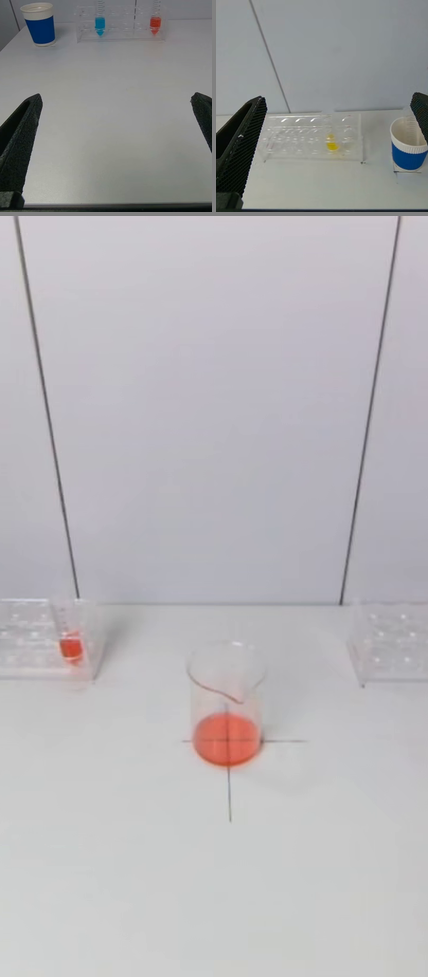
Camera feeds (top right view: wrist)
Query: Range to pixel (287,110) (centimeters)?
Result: 59.6 cm
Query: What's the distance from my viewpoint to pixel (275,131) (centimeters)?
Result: 53.7 cm
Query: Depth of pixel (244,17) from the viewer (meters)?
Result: 0.429 m
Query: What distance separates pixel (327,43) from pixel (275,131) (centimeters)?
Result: 27.5 cm
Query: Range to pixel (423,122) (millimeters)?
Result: 110 mm
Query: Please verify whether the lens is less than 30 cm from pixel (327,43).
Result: no
